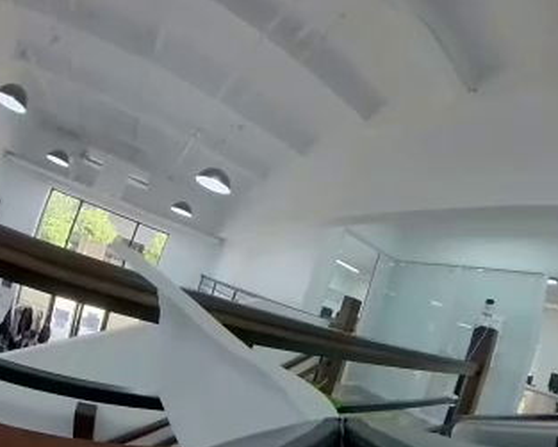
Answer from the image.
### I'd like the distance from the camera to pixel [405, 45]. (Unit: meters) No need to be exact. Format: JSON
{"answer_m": 2.4}

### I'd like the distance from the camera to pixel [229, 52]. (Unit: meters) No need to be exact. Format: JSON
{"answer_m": 3.3}

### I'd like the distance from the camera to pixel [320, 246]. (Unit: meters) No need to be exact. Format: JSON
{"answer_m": 3.6}

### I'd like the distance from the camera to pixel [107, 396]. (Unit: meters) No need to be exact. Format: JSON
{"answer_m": 0.4}

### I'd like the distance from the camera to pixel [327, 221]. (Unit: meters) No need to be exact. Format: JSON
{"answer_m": 3.5}

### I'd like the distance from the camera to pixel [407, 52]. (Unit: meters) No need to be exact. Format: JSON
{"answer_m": 2.4}

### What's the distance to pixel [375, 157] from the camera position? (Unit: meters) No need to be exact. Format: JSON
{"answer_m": 3.1}

